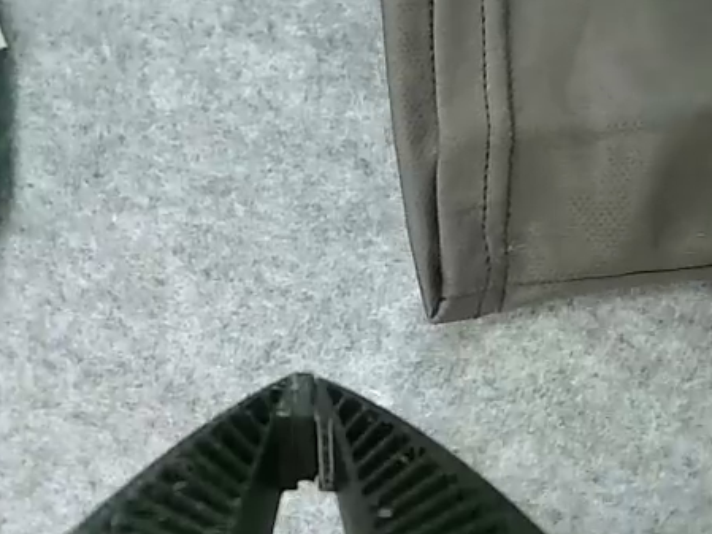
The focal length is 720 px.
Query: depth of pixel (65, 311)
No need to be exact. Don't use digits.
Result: twenty centimetres
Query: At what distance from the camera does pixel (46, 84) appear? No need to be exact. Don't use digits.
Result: nineteen centimetres
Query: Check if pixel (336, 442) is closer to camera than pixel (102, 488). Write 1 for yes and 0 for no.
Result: 1
